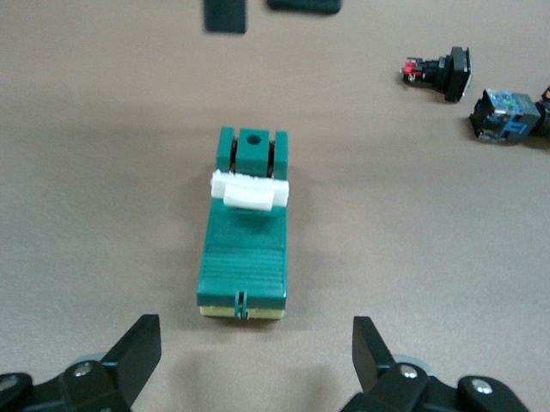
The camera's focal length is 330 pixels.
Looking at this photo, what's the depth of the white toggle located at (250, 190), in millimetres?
Approximately 173 millimetres.

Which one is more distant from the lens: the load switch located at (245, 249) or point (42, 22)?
That's point (42, 22).

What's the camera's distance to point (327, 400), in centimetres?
The depth is 16 centimetres.

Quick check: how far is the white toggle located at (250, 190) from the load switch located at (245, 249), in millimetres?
Roughly 31 millimetres.

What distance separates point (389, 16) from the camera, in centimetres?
Maybe 45 centimetres.

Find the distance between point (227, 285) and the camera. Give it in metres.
Its depth is about 0.16 metres.

